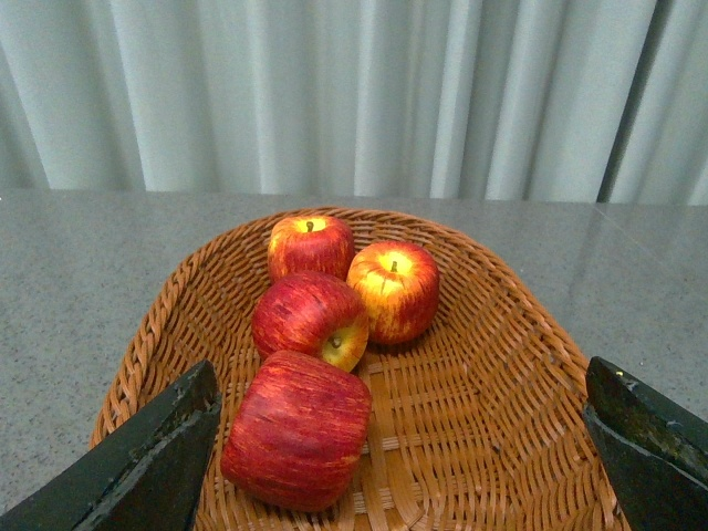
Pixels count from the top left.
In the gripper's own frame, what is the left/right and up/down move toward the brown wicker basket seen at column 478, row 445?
2.5 in to the right / 5.6 in down
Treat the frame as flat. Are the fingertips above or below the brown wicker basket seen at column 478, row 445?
above
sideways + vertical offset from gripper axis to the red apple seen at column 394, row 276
0.7 in to the right / 3.1 in down
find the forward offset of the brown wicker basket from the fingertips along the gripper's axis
around 3.6 in
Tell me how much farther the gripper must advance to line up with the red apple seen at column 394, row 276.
around 6.9 in
